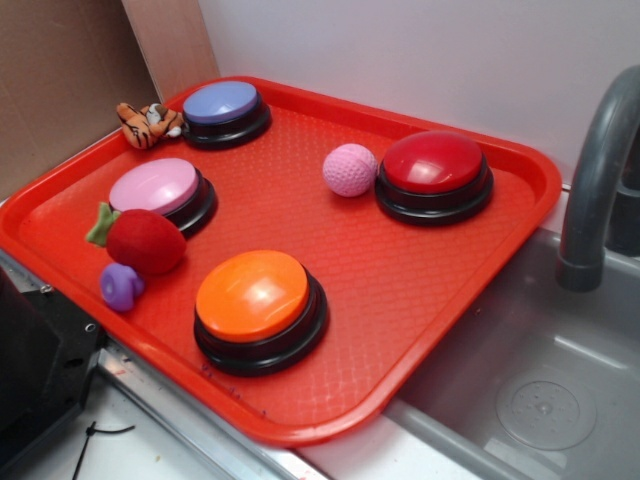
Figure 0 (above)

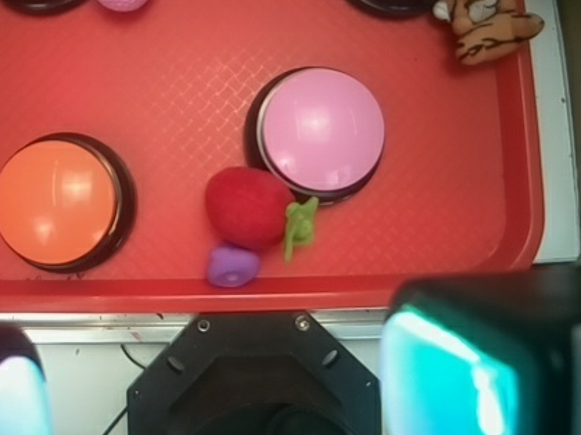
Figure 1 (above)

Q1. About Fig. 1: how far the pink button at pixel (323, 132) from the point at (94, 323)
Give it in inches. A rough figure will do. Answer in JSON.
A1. {"value_in": 7}

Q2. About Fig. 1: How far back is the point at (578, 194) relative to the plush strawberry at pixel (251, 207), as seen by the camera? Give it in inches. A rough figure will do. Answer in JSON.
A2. {"value_in": 3}

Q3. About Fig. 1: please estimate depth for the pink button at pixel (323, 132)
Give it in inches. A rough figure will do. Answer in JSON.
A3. {"value_in": 10}

